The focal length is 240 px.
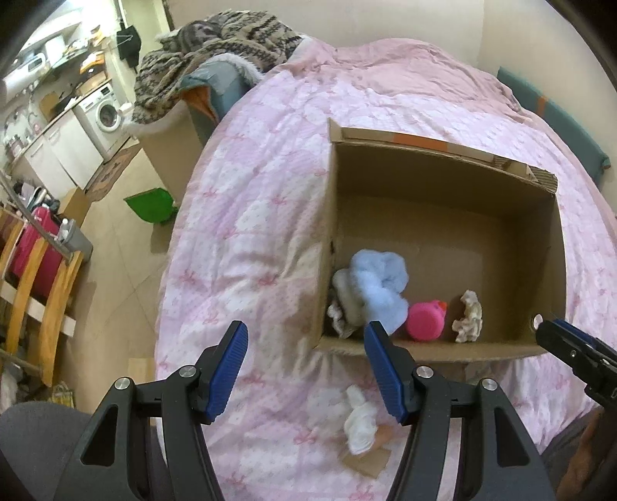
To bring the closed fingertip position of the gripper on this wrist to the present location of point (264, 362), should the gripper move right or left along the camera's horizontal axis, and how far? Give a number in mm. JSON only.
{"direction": "left", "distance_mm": 46}

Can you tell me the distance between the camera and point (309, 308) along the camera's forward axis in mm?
268

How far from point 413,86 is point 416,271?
92.3 cm

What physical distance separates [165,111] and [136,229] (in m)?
0.824

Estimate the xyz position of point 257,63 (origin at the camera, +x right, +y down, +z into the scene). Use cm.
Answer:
(-13.5, -55.8, 48.3)

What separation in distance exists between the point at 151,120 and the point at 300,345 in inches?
30.42

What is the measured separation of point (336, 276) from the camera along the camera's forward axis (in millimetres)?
244

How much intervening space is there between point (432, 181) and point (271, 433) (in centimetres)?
32.3

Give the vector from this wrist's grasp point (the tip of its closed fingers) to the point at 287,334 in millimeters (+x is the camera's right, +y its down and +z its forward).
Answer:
(-20, 45, 124)

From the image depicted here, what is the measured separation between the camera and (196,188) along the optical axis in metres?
0.341

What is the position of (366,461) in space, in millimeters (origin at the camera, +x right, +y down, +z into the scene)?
(60, 198, 168)

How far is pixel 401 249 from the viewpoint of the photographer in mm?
272

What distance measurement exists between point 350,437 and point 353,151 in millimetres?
261

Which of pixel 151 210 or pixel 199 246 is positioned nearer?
pixel 199 246

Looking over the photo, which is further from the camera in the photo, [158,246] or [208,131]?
[158,246]

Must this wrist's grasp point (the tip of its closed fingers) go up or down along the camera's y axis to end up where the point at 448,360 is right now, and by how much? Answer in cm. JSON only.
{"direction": "down", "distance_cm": 4.4}

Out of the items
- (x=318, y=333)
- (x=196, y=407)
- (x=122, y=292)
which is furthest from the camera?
(x=122, y=292)

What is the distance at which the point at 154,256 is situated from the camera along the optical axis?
3.139 ft

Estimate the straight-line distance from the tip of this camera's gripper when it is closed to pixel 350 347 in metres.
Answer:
0.067

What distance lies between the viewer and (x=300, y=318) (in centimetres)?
26.3

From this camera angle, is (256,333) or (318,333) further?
(256,333)

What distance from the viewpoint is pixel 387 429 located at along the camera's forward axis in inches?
7.61

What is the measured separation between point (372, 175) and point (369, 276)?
0.113m

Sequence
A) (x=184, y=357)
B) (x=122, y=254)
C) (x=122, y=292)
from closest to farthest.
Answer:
(x=184, y=357), (x=122, y=292), (x=122, y=254)

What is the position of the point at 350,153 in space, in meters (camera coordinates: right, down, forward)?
(0.043, -0.104, 0.209)

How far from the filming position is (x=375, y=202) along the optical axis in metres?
0.288

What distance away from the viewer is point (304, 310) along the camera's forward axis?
10.49 inches
